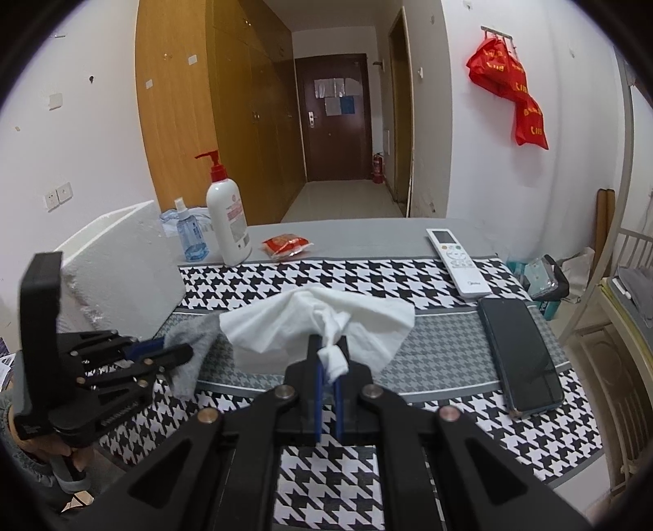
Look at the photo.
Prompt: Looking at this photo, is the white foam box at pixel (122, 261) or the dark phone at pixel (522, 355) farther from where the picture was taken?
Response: the white foam box

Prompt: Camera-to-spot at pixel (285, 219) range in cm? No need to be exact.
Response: approx. 255 centimeters

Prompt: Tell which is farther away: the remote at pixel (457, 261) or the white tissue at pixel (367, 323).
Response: the remote

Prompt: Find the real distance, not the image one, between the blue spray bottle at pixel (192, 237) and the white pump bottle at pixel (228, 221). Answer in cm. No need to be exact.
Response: approx. 12 centimeters

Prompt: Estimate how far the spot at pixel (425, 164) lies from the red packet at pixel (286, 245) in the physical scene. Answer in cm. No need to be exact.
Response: approx. 151 centimeters

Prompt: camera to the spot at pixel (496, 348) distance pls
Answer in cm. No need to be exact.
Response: approx. 22 centimeters

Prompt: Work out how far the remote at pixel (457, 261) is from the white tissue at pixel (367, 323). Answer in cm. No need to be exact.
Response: approx. 28 centimeters

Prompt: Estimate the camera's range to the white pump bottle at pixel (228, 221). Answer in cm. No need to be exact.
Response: approx. 37 centimeters

